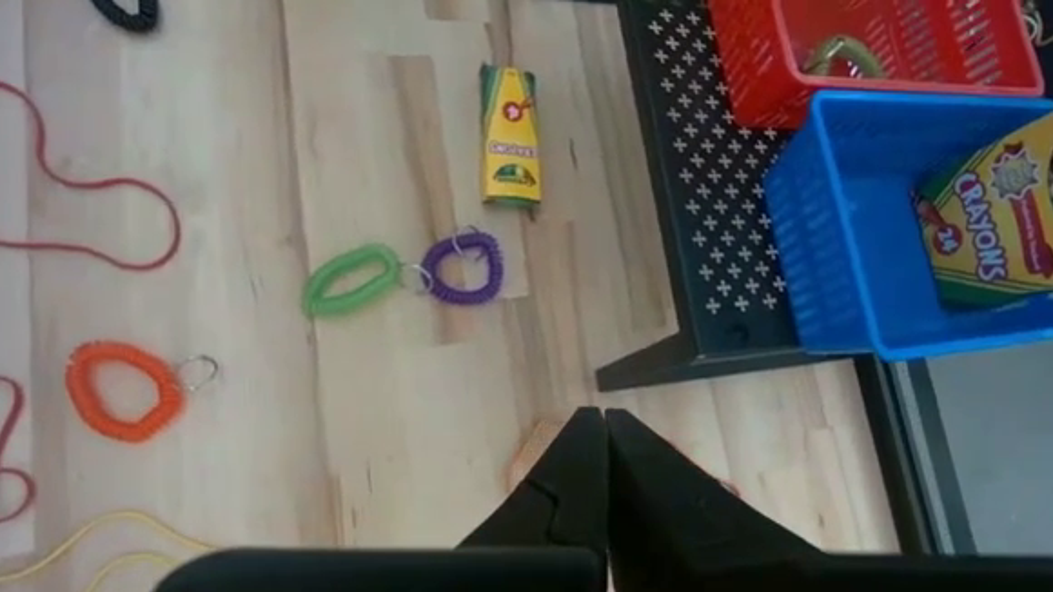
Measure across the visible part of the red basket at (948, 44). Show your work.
Real size ≈ 15.3 cm
Edge pixels: (723, 63), (1037, 63)
Size in pixels = 1037 - 723 = 314 px
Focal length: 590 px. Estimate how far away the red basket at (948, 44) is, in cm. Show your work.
Distance = focal length * real size / size in pixels = 590 * 15.3 / 314 = 28.7 cm
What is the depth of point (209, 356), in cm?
32.6
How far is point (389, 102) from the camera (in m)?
0.389
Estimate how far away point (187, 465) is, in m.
0.313
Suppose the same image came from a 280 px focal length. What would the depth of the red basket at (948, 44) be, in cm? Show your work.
Distance = focal length * real size / size in pixels = 280 * 15.3 / 314 = 13.6 cm
